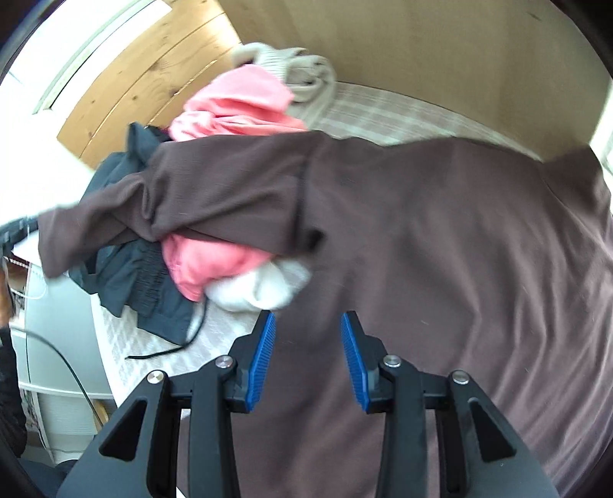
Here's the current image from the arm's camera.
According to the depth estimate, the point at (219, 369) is 0.069 meters from the camera.
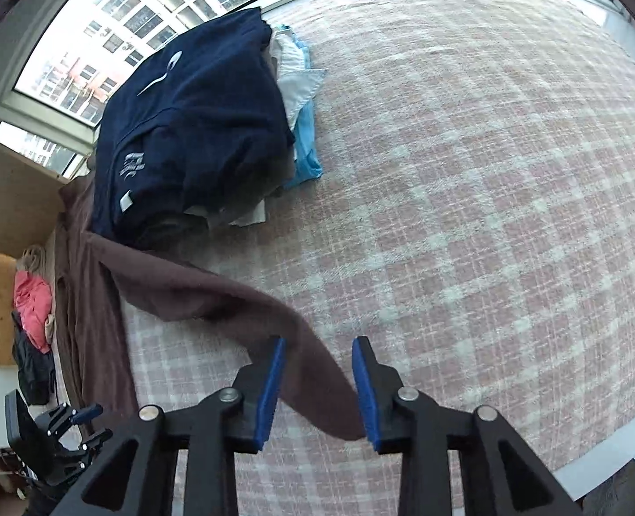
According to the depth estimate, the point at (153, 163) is 0.179 meters from the camera.
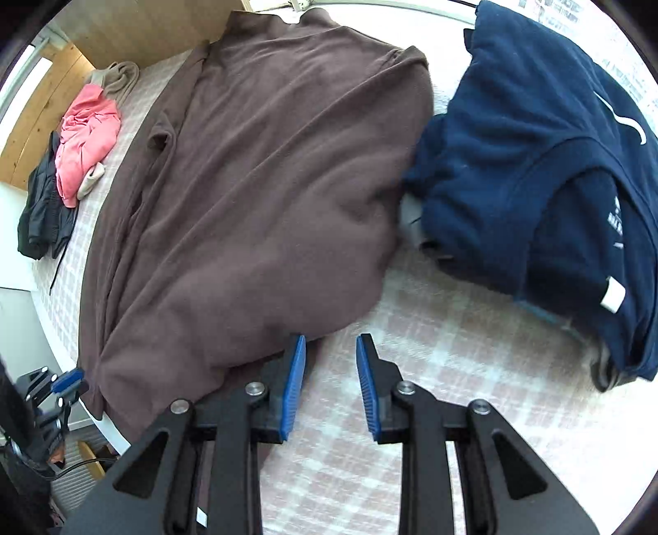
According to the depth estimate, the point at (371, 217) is 0.158 meters from the camera.
